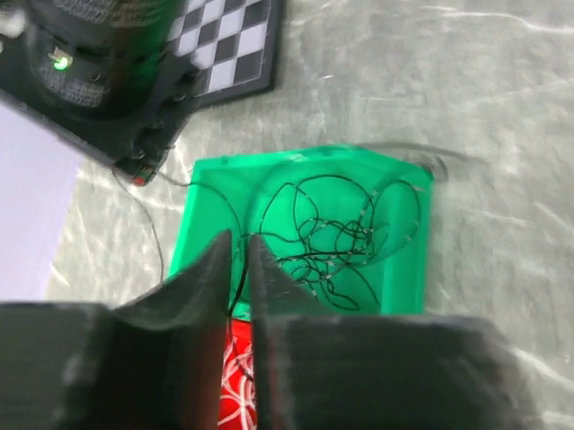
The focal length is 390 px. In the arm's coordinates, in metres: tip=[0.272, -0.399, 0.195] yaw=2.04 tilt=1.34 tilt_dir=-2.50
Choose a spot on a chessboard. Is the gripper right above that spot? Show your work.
Chessboard: pixel (228, 29)
Where the gripper would land: (389, 298)
Offset right in the image ≈ -0.142 m
Offset up in the image ≈ 0.319 m
Image right, in the arm's axes = (cos(yaw), sin(yaw)) = (cos(2.04), sin(2.04)) = (-0.452, 0.892)
Image up, in the arm's axes = (-sin(yaw), cos(yaw)) = (-0.892, -0.452)
Move = offset right × image right + offset up × image up = -0.142 × (-0.452, 0.892) + 0.319 × (-0.892, -0.452) = (-0.220, -0.271) m
Target = tip + move = (0.272, -0.399) + (-0.220, -0.271) = (0.052, -0.670) m
Distance to move = √((-0.220)² + (-0.271)²) = 0.349 m
Lined up (within 0.02 m)? 0.349 ≥ 0.02, so no
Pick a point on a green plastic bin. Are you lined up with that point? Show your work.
Green plastic bin: pixel (249, 180)
Where the gripper would land: (389, 298)
Offset right in the image ≈ -0.089 m
Offset up in the image ≈ 0.097 m
Image right, in the arm's axes = (cos(yaw), sin(yaw)) = (cos(2.04), sin(2.04)) = (-0.452, 0.892)
Image up, in the arm's axes = (-sin(yaw), cos(yaw)) = (-0.892, -0.452)
Move = offset right × image right + offset up × image up = -0.089 × (-0.452, 0.892) + 0.097 × (-0.892, -0.452) = (-0.046, -0.123) m
Target = tip + move = (0.272, -0.399) + (-0.046, -0.123) = (0.226, -0.522) m
Distance to move = √((-0.046)² + (-0.123)²) = 0.131 m
Lined up (within 0.02 m)? 0.131 ≥ 0.02, so no
